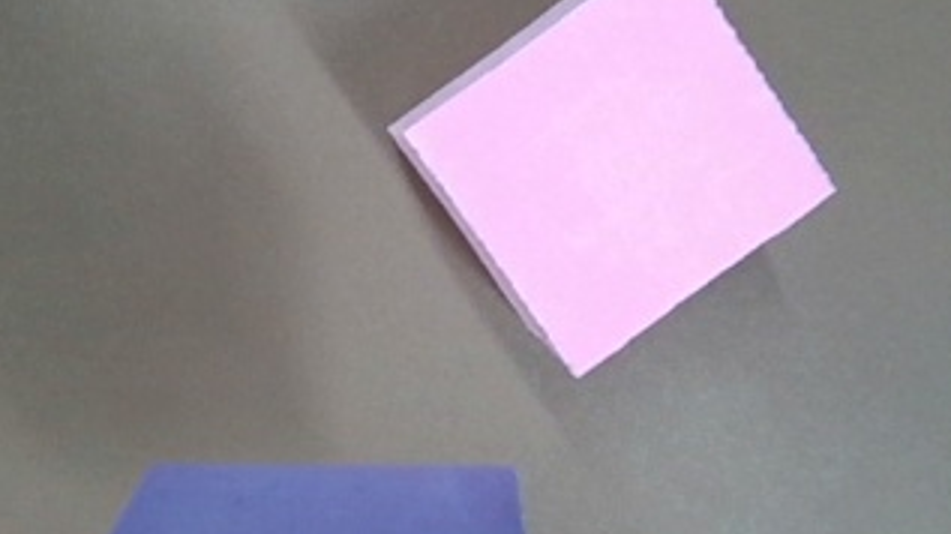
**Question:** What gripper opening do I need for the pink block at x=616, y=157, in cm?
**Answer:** My estimate is 6.4 centimeters.

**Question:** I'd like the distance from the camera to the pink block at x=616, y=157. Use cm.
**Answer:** Estimated at 22.4 centimeters.

